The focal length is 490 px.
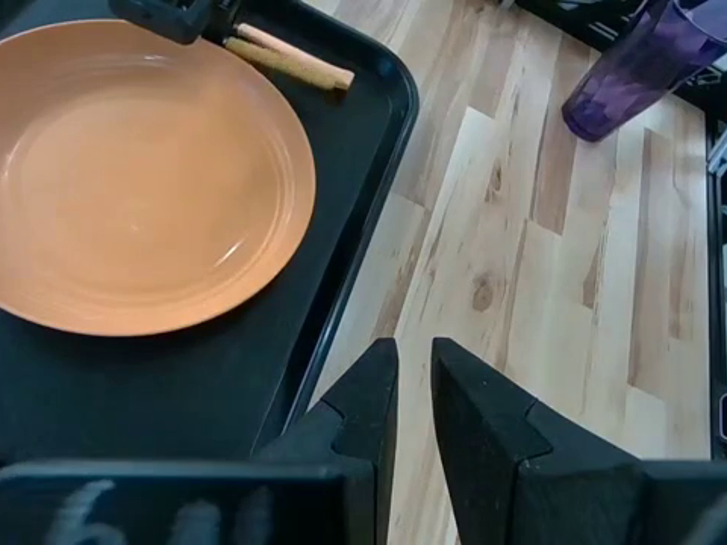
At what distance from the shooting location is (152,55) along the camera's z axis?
15.42 inches

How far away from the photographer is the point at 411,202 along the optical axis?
1.445 feet

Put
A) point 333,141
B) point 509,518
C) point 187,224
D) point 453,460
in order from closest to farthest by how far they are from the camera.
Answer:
1. point 509,518
2. point 453,460
3. point 187,224
4. point 333,141

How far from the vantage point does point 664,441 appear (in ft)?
1.385

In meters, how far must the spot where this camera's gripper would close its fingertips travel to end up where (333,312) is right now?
0.252

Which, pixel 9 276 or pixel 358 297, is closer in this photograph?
pixel 9 276

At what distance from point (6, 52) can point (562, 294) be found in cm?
47.8

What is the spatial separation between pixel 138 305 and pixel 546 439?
0.311 meters

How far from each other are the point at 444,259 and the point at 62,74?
329 millimetres

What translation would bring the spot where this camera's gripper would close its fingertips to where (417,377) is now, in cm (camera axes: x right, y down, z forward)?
(2.9, 6.1, 26.9)

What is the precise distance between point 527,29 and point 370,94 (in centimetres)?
26.2

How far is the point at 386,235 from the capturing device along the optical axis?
0.419 meters

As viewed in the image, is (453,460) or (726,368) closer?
(453,460)

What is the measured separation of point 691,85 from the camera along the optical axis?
62.8 cm

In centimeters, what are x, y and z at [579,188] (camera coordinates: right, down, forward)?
(22.9, -8.9, 51.4)

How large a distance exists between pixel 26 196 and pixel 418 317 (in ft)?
0.963

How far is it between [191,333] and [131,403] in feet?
0.187

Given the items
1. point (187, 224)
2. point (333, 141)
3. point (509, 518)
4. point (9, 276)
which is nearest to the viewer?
point (509, 518)

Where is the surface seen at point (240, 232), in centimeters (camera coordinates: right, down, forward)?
(-9.2, -3.0, 37.0)

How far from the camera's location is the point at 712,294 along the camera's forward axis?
0.513m

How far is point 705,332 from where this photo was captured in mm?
489

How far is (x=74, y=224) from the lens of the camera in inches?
13.25

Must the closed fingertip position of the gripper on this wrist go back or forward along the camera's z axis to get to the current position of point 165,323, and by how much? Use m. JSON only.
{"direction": "forward", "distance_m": 0.198}

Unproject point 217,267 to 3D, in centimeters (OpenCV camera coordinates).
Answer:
(-10.5, -0.4, 35.4)

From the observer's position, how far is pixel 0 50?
339mm

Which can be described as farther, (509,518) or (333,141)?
(333,141)

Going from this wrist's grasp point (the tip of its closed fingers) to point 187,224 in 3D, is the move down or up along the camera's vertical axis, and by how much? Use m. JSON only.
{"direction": "up", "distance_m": 0.055}
